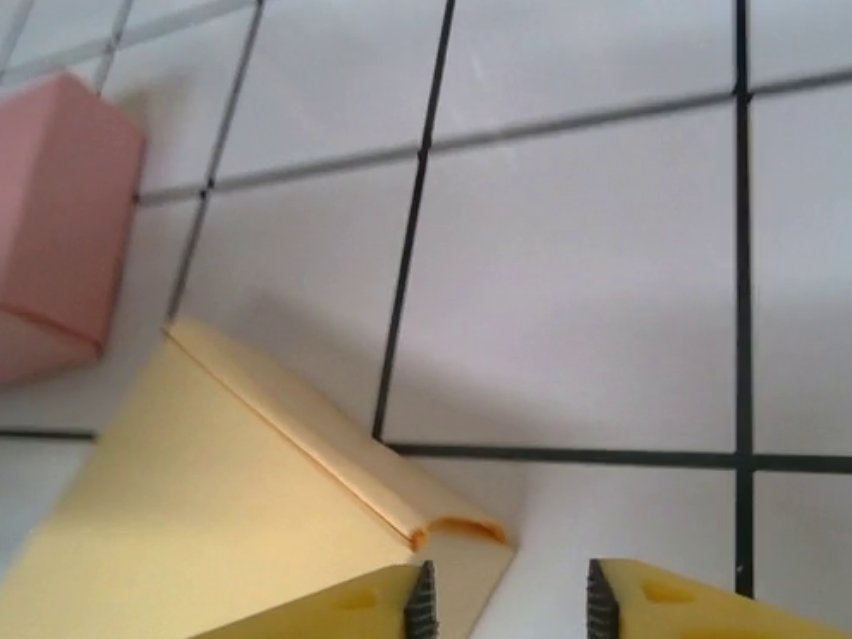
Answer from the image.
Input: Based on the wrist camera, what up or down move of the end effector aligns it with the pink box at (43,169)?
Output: Up: 2.1 cm.
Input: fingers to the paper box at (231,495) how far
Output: 8.8 cm.
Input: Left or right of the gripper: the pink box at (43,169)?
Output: Left.
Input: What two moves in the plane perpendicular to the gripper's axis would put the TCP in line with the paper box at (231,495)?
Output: Left: 6.3 cm / down: 2.7 cm.
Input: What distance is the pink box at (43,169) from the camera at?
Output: 24.7 cm.
